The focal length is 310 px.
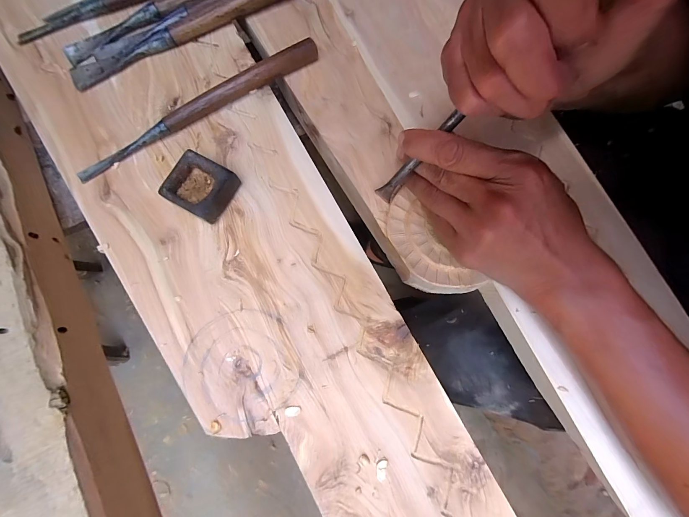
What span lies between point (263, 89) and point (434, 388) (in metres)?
0.311

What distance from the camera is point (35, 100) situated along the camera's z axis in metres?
0.310

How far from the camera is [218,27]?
310 mm

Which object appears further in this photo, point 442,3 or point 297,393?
point 442,3

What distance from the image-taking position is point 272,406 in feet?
0.830

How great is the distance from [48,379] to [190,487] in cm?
70.7

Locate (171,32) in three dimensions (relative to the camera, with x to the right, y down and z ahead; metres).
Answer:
(-0.168, -0.218, 0.302)

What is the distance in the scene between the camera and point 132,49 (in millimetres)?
305

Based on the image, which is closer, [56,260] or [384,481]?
[384,481]

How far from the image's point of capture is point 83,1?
322 mm

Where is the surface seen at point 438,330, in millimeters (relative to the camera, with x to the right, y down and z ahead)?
(110, 84, 365)

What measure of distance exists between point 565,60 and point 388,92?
0.589 ft

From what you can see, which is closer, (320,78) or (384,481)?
(384,481)

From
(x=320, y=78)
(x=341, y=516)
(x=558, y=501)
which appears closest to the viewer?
(x=341, y=516)

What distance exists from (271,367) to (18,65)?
0.402 m

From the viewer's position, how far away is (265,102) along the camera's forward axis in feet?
0.983

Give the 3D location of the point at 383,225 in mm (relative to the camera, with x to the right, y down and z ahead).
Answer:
(35, -29, 282)

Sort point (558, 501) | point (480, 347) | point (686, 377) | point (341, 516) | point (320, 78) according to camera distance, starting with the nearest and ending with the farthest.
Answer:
1. point (686, 377)
2. point (341, 516)
3. point (320, 78)
4. point (480, 347)
5. point (558, 501)

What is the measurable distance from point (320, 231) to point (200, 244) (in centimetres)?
10.8

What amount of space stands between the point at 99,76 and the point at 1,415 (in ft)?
1.008

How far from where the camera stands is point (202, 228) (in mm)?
280

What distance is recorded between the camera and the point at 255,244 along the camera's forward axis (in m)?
0.276

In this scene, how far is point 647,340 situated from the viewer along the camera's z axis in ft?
0.680
